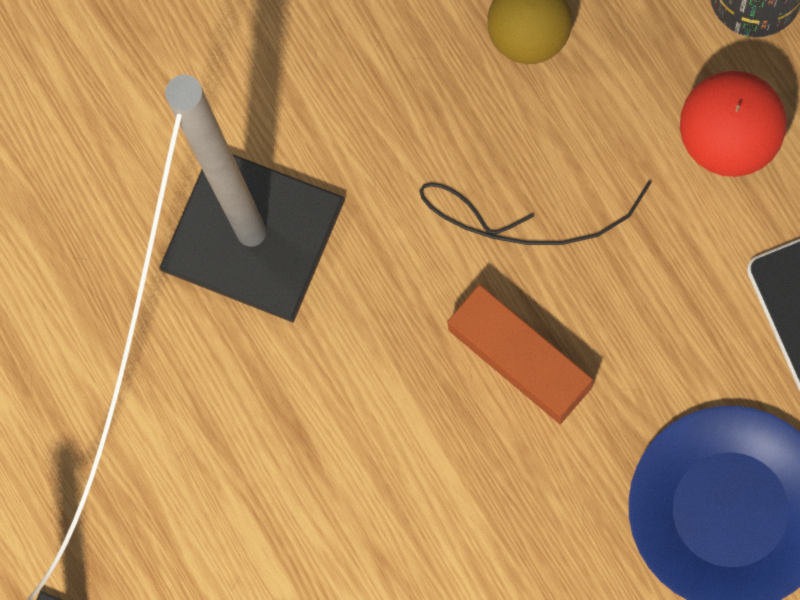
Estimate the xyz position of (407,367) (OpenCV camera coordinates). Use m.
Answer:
(0.006, 0.053, 1.956)

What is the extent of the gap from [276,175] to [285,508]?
26.2cm

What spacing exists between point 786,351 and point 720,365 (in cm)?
5.2

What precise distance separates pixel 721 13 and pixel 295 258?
1.271 feet

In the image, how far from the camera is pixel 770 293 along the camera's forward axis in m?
1.94

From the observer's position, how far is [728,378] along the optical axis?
6.367 ft

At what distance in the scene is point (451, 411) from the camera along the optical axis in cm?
194.7

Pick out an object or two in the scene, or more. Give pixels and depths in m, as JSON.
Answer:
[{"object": "block", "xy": [520, 354], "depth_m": 1.911}]

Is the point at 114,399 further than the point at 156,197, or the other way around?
the point at 156,197

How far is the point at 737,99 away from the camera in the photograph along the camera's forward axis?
1908 millimetres

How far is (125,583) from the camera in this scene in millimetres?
1933

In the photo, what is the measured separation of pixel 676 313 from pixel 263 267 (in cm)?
32.4

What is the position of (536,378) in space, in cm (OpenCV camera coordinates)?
(10.4, 6.0, 190.7)

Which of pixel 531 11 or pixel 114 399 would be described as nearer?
pixel 114 399

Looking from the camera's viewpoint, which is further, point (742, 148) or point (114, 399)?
point (742, 148)

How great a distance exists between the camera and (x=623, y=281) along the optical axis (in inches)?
77.19

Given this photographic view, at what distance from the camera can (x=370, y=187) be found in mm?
1986

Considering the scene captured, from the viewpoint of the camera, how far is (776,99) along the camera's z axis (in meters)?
1.92
